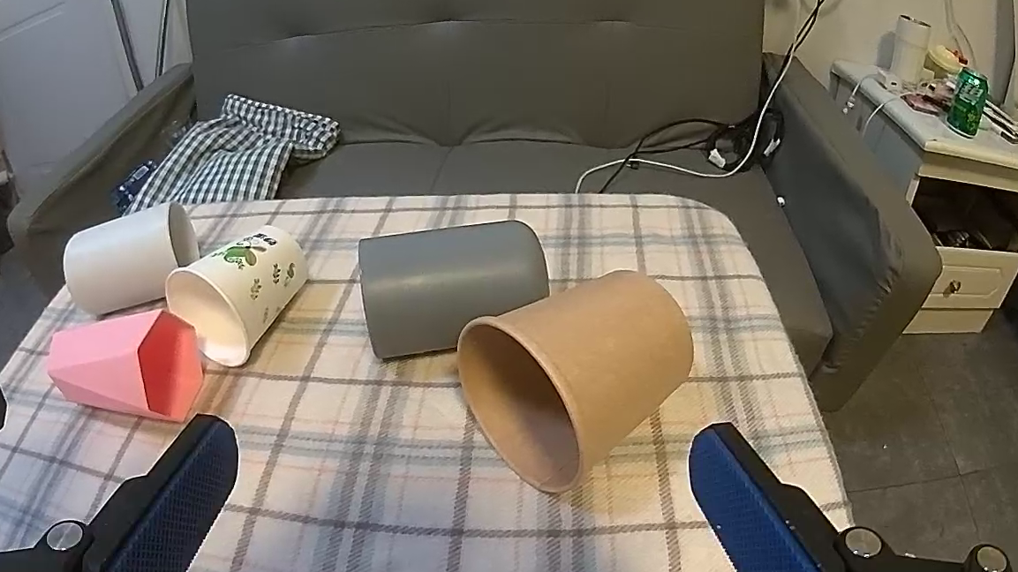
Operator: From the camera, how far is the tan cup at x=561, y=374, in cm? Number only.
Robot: 20.2
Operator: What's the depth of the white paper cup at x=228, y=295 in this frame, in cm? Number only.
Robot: 28.7
